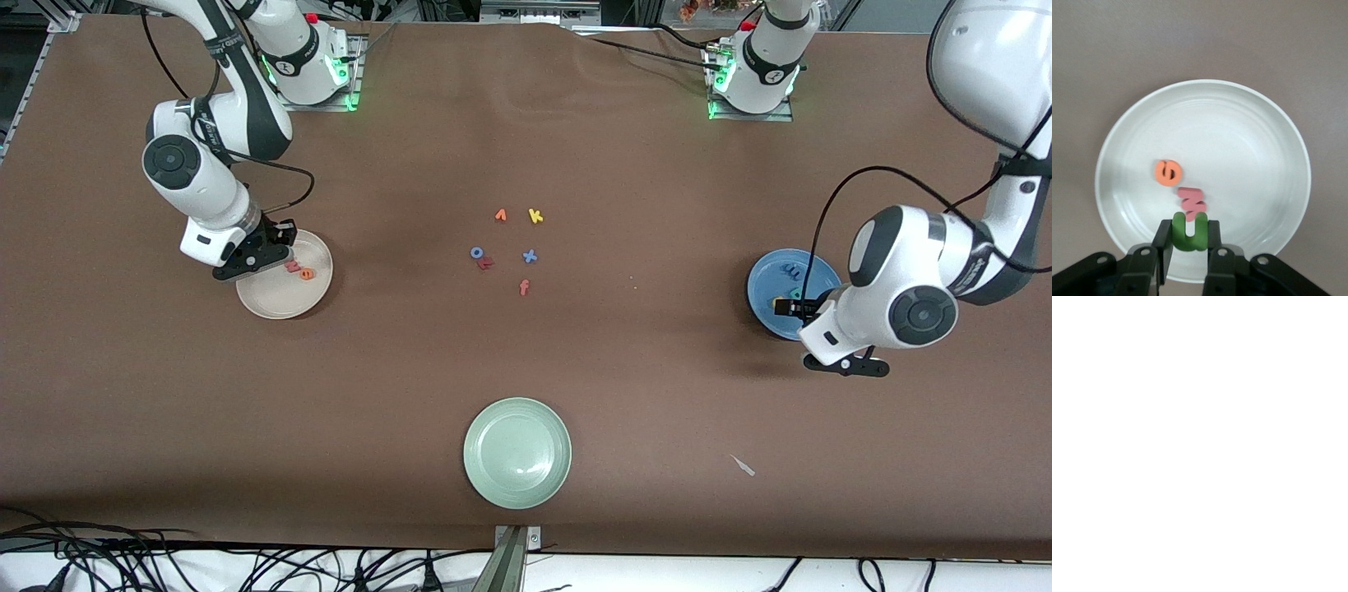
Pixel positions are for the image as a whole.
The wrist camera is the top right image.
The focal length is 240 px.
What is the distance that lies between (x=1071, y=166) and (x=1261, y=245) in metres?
0.21

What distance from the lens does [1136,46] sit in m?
0.22

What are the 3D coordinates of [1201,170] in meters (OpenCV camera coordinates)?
(0.001, 0.022, 0.238)

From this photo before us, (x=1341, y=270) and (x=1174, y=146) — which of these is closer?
(x=1174, y=146)

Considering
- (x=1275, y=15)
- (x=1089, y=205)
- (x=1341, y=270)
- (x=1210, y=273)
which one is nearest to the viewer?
(x=1210, y=273)

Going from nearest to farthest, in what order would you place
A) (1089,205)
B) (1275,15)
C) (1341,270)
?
(1275,15) → (1089,205) → (1341,270)

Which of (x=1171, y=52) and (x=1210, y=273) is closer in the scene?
(x=1210, y=273)

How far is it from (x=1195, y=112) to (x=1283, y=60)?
0.10 metres

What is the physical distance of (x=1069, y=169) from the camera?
238 millimetres

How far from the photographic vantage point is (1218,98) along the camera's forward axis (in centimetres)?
21.9

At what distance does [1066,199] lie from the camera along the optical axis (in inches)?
9.61

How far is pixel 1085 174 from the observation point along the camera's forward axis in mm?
239

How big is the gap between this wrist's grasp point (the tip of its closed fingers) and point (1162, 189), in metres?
0.08

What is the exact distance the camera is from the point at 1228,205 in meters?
0.25

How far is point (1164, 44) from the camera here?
0.22 metres

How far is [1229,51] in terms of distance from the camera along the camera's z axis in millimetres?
221

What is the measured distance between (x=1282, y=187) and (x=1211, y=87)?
0.12 meters

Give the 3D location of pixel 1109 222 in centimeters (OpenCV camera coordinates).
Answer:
(-8.5, 7.0, 22.5)

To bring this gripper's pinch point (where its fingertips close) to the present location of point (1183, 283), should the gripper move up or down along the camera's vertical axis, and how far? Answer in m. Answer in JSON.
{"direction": "down", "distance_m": 0.094}

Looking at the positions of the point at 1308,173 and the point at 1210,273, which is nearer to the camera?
the point at 1210,273

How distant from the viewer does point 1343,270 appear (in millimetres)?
273

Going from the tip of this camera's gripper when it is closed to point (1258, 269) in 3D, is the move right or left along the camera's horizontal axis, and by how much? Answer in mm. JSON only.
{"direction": "right", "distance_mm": 32}

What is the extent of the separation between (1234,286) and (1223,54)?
192 millimetres

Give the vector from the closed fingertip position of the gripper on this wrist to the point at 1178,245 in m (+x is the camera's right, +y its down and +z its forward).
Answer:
(-0.008, 0.001, -0.015)

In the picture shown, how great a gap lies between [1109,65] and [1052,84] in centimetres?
5.5

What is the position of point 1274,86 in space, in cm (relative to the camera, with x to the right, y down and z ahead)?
(7.2, -6.0, 22.9)

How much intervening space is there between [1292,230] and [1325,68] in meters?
0.16
